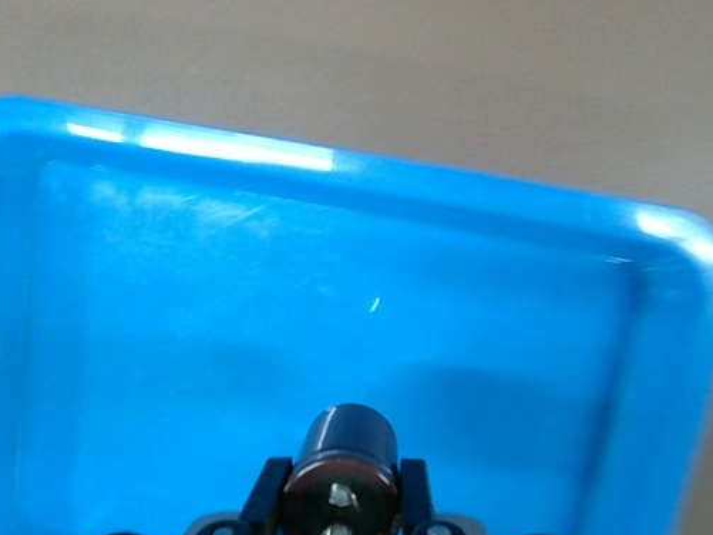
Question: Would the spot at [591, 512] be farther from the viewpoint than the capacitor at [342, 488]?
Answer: Yes.

